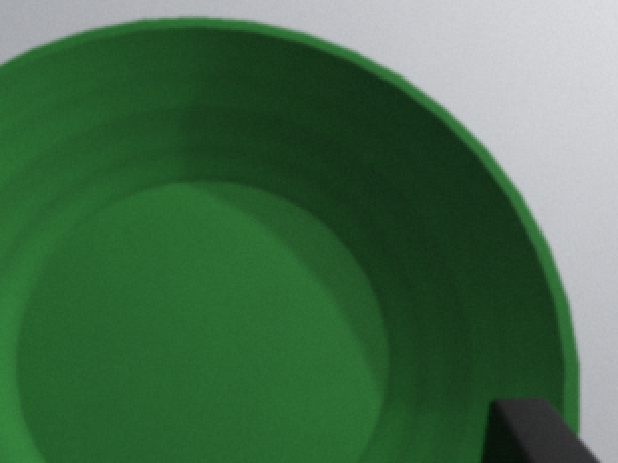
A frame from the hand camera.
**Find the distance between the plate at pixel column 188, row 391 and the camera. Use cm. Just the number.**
12.4

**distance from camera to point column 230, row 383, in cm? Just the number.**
12.6

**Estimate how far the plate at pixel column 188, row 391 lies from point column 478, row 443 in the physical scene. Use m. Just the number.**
0.058

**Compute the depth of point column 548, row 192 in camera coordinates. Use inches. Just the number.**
6.5

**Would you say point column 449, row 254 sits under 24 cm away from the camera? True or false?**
true

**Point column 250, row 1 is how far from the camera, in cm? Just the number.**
17.8

